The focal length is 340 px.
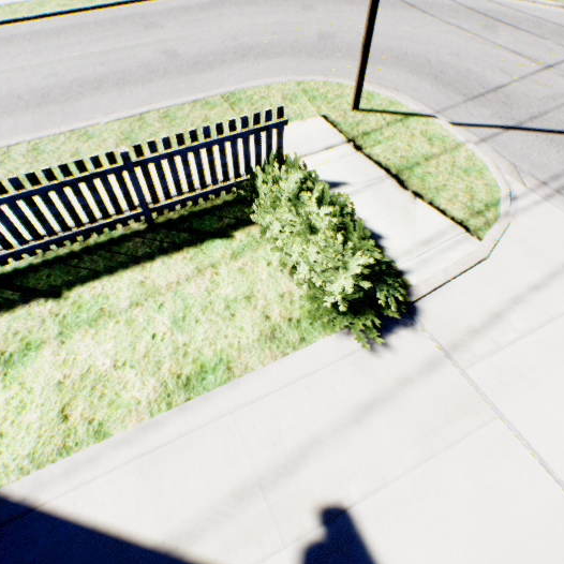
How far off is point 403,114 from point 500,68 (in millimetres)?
3786

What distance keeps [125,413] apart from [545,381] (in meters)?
4.56

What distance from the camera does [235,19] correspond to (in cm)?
1139

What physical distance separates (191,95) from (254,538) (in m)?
8.67

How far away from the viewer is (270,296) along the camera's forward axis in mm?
4572

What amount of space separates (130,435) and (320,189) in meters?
3.76

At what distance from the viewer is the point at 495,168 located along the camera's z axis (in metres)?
6.18

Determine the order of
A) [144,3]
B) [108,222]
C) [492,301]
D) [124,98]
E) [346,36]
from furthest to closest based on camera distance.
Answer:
[144,3] → [346,36] → [124,98] → [108,222] → [492,301]

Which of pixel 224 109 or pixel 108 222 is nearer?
pixel 108 222

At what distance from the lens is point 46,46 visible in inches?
397

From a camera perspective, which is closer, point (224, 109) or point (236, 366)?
point (236, 366)

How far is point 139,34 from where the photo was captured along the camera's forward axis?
10.6 m

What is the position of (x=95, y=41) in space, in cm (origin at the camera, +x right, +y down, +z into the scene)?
(-580, -746, 1034)

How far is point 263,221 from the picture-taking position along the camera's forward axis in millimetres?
4976

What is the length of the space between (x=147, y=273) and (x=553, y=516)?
5088mm

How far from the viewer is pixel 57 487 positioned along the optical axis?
3.15 metres

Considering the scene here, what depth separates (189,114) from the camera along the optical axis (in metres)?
7.35

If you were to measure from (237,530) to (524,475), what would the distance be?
8.93ft

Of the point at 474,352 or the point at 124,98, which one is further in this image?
the point at 124,98

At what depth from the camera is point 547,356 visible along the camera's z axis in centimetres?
409

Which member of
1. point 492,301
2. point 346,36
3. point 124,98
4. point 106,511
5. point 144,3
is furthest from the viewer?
point 144,3

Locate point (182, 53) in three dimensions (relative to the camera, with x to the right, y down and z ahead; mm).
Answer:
(-2873, -6567, 9716)

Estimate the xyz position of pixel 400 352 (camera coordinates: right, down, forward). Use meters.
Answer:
(1.37, 0.83, 4.11)
